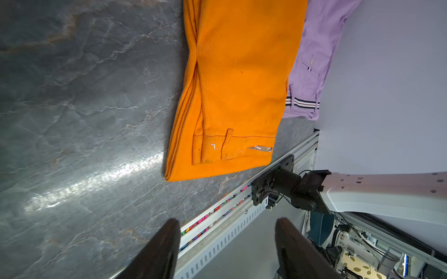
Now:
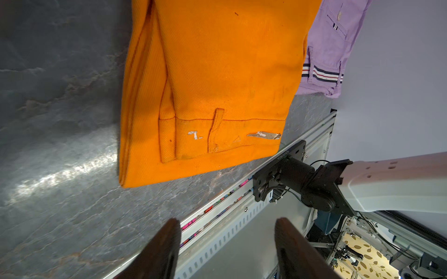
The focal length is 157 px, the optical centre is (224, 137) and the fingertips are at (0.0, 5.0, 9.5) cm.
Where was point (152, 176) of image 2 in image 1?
[185, 174]
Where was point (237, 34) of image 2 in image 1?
[241, 83]
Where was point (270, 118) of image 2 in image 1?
[264, 135]
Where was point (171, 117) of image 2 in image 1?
[200, 134]
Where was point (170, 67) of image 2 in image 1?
[203, 104]
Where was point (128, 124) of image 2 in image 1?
[177, 138]
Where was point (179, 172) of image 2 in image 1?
[201, 173]
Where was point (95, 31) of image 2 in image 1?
[163, 85]
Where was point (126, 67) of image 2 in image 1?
[179, 104]
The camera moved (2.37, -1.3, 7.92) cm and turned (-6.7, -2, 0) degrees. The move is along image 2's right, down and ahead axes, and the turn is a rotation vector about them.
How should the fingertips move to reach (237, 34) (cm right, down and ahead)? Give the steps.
Match in image 1: (241, 83)
Lens distortion: small
Corrected for the turn = (241, 83) rotated by (6.7, 2, 0) degrees = (248, 61)
Parallax in y = 61 - 34 = 27 px
Pixels from centre = 61 - 137 = -76 px
Depth = (focal length × move down - pixels from centre × move ahead) / parallax = (157 × (-1.3) - (-76) × 7.92) / 27 = (-204.1 - (-601.92)) / 27 = 397.82 / 27 = 14.7 cm
Right of the camera ≈ 1.2 cm
Down from the camera ≈ -9.1 cm
Offset = (right, down, depth) - fingertips = (1.2, -9.1, 14.7) - (0.0, 5.0, 9.5) = (1.2, -14.1, 5.2) cm
Would the fingertips close on that exact spot? no
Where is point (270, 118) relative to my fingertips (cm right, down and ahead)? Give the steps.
Match in image 1: (264, 135)
Lens distortion: small
Corrected for the turn = (264, 135) rotated by (6.7, 2, 0) degrees = (270, 116)
Parallax in y = 116 - 118 = -2 px, too small to triangulate
Depth ≈ 22.9 cm
Right of the camera ≈ 6.8 cm
Down from the camera ≈ -2.6 cm
Offset = (right, down, depth) - fingertips = (6.8, -2.6, 22.9) - (0.0, 5.0, 9.5) = (6.8, -7.6, 13.4) cm
Would the fingertips close on that exact spot? no
